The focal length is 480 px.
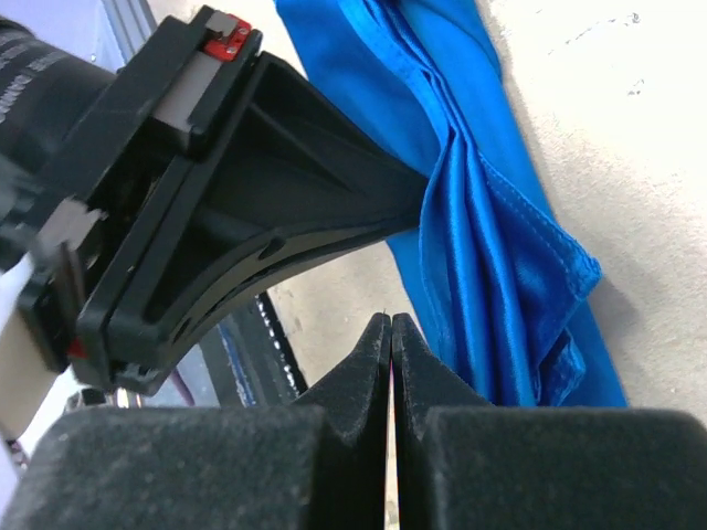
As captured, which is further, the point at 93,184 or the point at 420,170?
the point at 420,170

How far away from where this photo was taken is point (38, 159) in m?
0.115

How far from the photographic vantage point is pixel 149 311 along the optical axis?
108 millimetres

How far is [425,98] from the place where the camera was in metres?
0.173

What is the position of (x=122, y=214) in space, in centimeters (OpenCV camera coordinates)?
(-5.4, -1.2, 11.9)

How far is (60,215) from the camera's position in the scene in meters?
0.096

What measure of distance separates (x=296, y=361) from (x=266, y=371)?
0.035 m

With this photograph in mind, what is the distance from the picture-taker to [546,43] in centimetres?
15.3

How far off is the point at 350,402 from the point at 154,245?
0.062 meters

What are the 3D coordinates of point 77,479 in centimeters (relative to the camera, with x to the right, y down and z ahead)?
(-1.8, 1.4, 3.2)

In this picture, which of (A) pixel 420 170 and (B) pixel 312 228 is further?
(A) pixel 420 170

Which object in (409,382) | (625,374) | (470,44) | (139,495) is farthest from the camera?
(470,44)

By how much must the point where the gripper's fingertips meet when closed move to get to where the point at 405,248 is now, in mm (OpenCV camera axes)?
(10, -24, 49)

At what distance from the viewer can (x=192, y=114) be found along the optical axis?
12.5 centimetres

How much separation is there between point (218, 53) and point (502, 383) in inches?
4.91

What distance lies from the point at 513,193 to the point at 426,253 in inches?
1.38

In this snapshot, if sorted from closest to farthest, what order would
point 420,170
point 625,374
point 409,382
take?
point 409,382 < point 625,374 < point 420,170

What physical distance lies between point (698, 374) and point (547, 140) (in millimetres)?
85

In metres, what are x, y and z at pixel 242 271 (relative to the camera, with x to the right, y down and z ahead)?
(-0.029, 0.002, 0.131)

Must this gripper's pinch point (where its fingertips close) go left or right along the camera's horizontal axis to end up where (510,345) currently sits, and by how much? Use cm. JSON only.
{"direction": "right", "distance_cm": 3.4}

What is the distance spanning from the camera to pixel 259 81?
148 millimetres

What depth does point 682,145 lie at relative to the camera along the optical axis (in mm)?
124

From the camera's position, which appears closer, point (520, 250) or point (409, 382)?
point (409, 382)

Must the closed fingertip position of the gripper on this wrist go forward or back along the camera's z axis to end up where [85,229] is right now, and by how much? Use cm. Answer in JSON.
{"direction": "back", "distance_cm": 5.1}

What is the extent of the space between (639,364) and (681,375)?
1.2 centimetres

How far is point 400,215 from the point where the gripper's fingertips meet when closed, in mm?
41

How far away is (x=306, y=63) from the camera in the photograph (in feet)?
0.707
